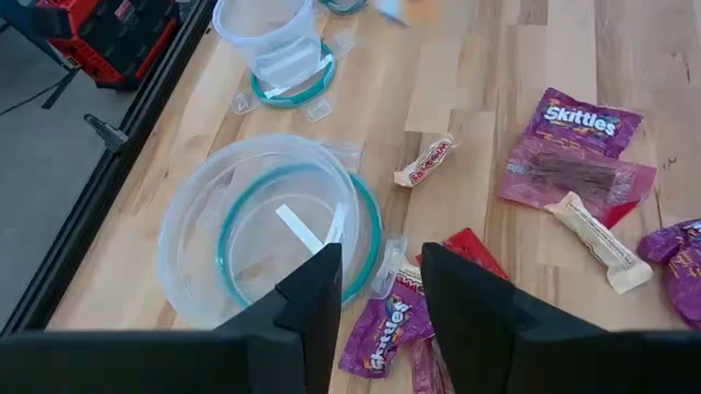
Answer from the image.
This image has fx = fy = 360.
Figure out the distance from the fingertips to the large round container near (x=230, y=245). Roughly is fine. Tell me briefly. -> About 29 cm from the large round container near (x=230, y=245).
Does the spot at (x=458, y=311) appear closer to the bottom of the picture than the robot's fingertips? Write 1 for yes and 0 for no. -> 1.
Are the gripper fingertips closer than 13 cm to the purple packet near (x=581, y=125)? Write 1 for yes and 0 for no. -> 0
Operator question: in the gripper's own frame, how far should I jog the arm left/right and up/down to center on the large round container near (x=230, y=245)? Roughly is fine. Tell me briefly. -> Move the gripper 14 cm left and 11 cm down.
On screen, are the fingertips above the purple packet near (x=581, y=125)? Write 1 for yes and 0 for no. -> 0.
